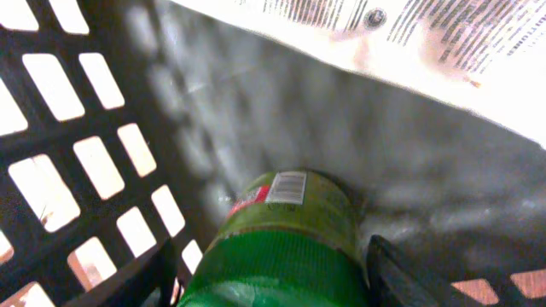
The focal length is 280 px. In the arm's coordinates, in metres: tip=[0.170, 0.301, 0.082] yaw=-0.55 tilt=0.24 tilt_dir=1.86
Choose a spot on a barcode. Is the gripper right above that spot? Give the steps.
Barcode: pixel (287, 191)
Where the gripper would land: (271, 252)
Offset right in the image ≈ 0.002 m
Offset up in the image ≈ 0.013 m
Image right, in the arm's axes = (cos(yaw), sin(yaw)) = (cos(-0.55), sin(-0.55)) = (0.853, -0.523)
Image up, in the arm's axes = (-sin(yaw), cos(yaw)) = (0.523, 0.853)
Move = offset right × image right + offset up × image up = 0.002 × (0.853, -0.523) + 0.013 × (0.523, 0.853) = (0.009, 0.010) m
Target = tip + move = (0.170, 0.301) + (0.009, 0.010) = (0.179, 0.311) m
Distance to move = √(0.009² + 0.010²) = 0.013 m
Lined up (within 0.02 m)? 0.013 < 0.02, so yes
